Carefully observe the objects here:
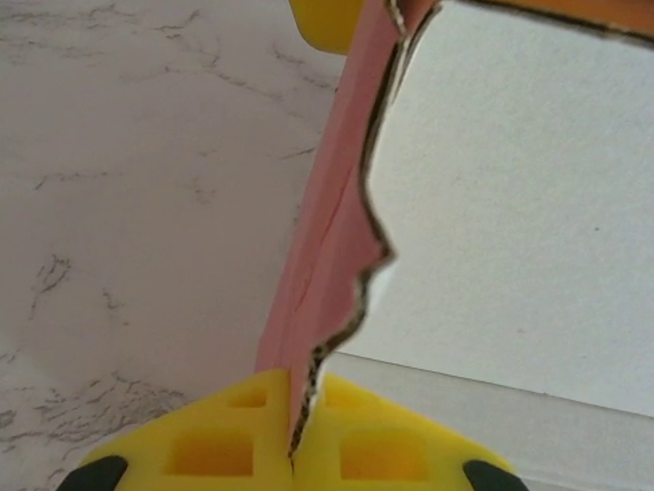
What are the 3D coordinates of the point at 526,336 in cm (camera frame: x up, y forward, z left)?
(-2.6, 15.8, -5.8)

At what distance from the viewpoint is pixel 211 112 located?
0.214 m

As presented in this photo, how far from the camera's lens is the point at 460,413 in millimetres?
166

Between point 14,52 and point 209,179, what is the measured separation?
3.91 inches

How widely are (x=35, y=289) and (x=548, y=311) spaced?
0.487ft

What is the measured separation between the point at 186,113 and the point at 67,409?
0.406 ft

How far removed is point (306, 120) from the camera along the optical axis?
0.228 m

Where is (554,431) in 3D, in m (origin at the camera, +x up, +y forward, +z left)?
(-0.059, 0.172, -0.072)

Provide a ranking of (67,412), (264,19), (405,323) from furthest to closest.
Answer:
(264,19), (405,323), (67,412)

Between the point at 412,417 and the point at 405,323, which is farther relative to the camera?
the point at 405,323

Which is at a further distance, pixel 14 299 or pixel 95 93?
pixel 95 93

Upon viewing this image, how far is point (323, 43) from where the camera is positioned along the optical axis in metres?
0.096

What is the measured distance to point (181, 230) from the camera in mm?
177

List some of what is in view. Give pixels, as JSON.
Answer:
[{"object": "paper box", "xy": [532, 189]}]

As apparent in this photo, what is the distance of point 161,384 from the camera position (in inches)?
5.72

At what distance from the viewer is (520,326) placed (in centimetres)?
15.5

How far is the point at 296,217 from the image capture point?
0.637 ft
